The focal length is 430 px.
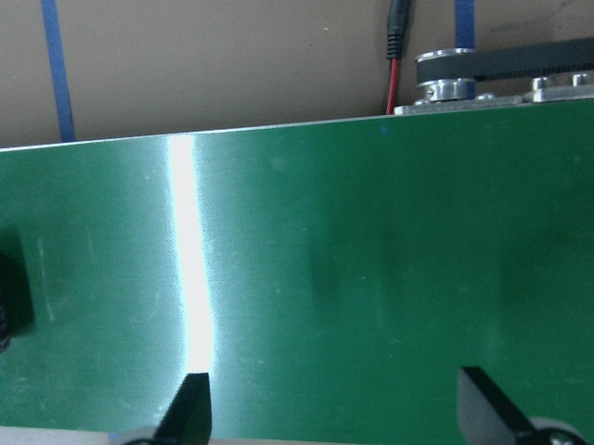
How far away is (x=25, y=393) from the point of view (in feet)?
0.747

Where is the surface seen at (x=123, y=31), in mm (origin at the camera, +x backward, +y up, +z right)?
(-255, 112, -107)

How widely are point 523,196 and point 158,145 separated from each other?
0.518 ft

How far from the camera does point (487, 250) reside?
17.8cm

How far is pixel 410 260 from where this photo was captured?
7.25 inches

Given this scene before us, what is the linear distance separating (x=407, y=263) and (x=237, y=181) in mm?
83

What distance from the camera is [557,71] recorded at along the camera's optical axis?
0.173 m

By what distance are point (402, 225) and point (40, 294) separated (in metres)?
0.182

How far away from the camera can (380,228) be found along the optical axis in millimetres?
184

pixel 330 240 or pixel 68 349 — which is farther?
pixel 68 349

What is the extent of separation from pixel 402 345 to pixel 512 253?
6.1cm

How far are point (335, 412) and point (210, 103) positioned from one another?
7.16 inches

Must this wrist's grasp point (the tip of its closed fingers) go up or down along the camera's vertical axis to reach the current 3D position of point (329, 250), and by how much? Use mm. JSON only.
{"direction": "up", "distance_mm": 46}

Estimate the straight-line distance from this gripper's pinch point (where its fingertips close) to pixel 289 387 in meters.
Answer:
0.050

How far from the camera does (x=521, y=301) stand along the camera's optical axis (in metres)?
0.179

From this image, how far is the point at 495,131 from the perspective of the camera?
17.0 centimetres

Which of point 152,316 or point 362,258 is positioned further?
point 152,316

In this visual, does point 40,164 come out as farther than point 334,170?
Yes

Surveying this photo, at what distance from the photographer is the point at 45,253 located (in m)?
0.213

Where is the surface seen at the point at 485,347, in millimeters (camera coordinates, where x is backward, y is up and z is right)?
(-185, -55, 79)

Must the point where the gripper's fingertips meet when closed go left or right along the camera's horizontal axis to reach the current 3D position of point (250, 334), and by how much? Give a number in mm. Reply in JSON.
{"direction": "left", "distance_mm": 36}

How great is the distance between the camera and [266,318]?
7.85 inches

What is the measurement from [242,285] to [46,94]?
0.188m

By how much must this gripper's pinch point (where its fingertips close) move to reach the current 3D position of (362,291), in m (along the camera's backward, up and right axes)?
(-0.030, 0.028, 0.016)

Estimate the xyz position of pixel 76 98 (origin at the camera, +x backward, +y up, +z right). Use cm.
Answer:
(-26.7, 7.6, -14.1)
